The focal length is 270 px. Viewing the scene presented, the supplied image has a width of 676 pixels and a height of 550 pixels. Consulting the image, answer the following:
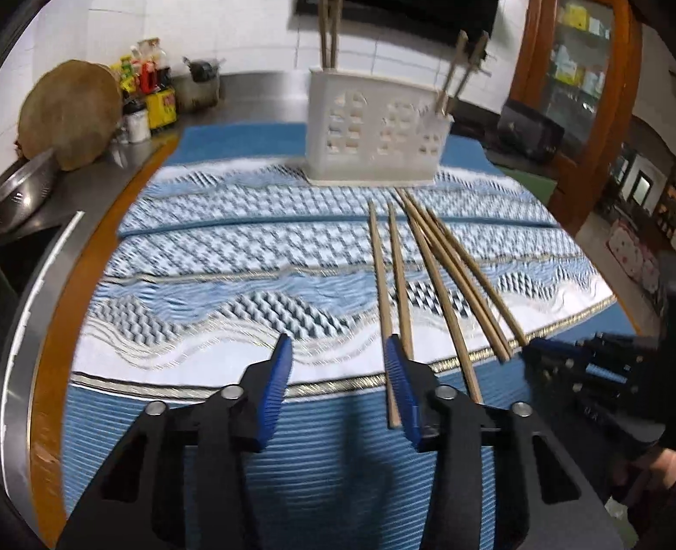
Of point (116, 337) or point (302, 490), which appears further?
point (116, 337)

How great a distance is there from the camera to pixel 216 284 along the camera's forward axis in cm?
19.6

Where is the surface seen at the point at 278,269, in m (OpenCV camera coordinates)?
(-0.048, -0.005, 0.214)

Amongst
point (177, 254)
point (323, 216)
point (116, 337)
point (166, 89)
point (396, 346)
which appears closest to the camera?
point (396, 346)

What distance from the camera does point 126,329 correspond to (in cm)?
15.3

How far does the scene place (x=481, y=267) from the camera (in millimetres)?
252

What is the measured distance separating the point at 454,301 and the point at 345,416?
13.4cm

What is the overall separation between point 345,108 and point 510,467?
0.31 meters

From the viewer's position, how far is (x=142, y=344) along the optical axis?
14.9 centimetres

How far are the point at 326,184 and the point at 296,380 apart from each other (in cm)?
24.0

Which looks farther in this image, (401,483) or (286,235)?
(286,235)

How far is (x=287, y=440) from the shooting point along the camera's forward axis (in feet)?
0.42

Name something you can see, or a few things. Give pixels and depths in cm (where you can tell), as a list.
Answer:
- wooden-framed cabinet [583,80]
- holder [375,123]: 27.2 cm

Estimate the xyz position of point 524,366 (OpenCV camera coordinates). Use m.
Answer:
(0.155, 0.077, 0.173)

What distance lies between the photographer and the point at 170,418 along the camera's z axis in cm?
6.2

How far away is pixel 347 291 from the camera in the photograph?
0.683ft

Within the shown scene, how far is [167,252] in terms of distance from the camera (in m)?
0.21

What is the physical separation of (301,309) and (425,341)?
0.09 meters
